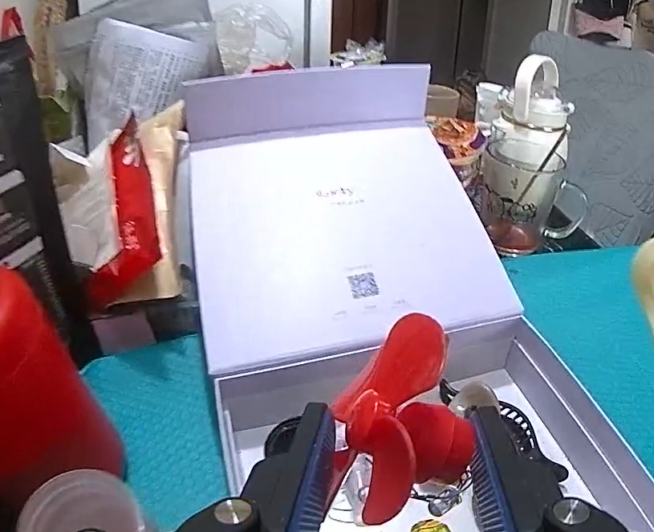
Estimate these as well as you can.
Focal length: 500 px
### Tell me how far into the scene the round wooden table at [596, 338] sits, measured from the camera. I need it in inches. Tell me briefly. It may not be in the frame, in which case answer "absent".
absent

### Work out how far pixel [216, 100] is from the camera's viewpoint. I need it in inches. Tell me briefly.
Roughly 15.7 inches.

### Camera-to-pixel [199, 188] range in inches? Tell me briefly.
Somewhere near 15.1 inches.

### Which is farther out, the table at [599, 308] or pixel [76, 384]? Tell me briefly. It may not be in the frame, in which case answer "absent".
I think the table at [599, 308].

